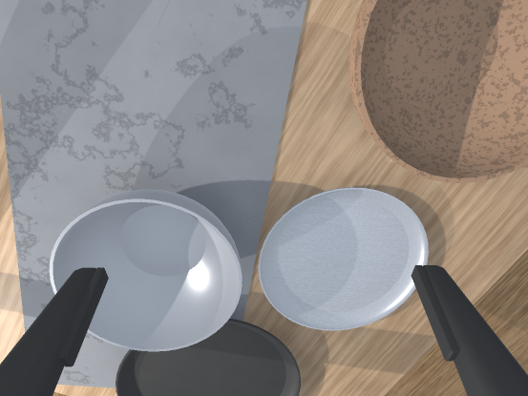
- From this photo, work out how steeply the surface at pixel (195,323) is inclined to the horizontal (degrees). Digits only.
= 76
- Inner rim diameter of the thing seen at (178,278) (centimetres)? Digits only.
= 16
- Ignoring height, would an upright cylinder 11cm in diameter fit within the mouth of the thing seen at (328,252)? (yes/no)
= yes
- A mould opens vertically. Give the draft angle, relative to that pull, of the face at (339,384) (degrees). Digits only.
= 90
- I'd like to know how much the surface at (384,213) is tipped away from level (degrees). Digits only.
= 1
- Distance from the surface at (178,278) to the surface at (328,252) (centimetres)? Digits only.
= 17
